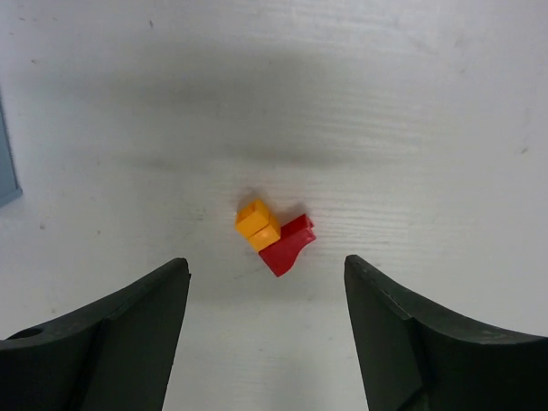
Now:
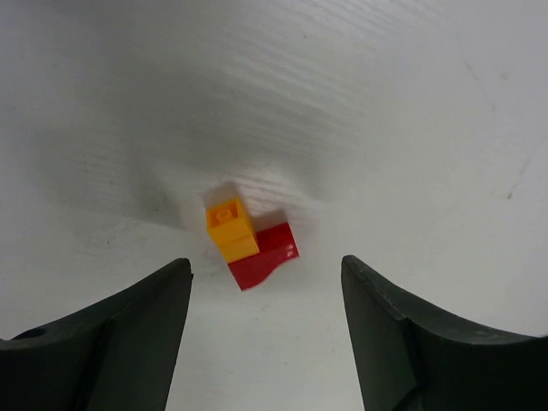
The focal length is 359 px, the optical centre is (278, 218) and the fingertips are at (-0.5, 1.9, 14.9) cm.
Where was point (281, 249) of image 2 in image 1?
[298, 234]
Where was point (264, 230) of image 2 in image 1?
[287, 223]
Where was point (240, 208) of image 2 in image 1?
[260, 204]
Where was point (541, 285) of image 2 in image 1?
out of view
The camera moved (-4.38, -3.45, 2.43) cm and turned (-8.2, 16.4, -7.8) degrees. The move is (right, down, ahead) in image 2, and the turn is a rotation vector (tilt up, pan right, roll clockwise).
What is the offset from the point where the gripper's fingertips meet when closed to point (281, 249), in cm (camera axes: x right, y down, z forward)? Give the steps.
Same point in image 1: (298, 234)
Lens distortion: small
With the camera's turn undone = (298, 234) rotated by (8.2, -16.4, 7.8) degrees = (195, 177)
Disparity in x = 195 - 281 = -86 px
Pixels from centre = 195 - 278 = -83 px
Depth = (focal length * move right - pixels from centre * move ahead) / disparity = (359 * (-4.38) - (-83) * 2.43) / (-86) = (-1572.42 - (-201.69)) / (-86) = -1370.73 / (-86) = 15.9 cm
Right of the camera = (x - centre x) * depth / focal length = (281 - 278) * 15.9 / 359 = 0.1 cm
Down from the camera = (y - centre y) * depth / focal length = (249 - 218) * 15.9 / 359 = 1.4 cm
Offset = (right, down, depth) - fingertips = (0.1, 1.4, 15.9) - (-0.5, 1.9, 14.9) = (0.6, -0.5, 1.0) cm
Between the fingers? maybe
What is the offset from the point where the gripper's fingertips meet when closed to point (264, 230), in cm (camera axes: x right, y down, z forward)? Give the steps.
Same point in image 1: (287, 223)
Lens distortion: small
With the camera's turn undone = (287, 223) rotated by (8.2, -16.4, 7.8) degrees = (185, 164)
Disparity in x = 185 - 264 = -79 px
Pixels from centre = 185 - 278 = -93 px
Depth = (focal length * move right - pixels from centre * move ahead) / disparity = (359 * (-4.38) - (-93) * 2.43) / (-79) = (-1572.42 - (-225.99)) / (-79) = -1346.43 / (-79) = 17.0 cm
Right of the camera = (x - centre x) * depth / focal length = (264 - 278) * 17.0 / 359 = -0.7 cm
Down from the camera = (y - centre y) * depth / focal length = (230 - 218) * 17.0 / 359 = 0.6 cm
Offset = (right, down, depth) - fingertips = (-0.7, 0.6, 17.0) - (-0.5, 1.9, 14.9) = (-0.2, -1.3, 2.1) cm
Between the fingers? no
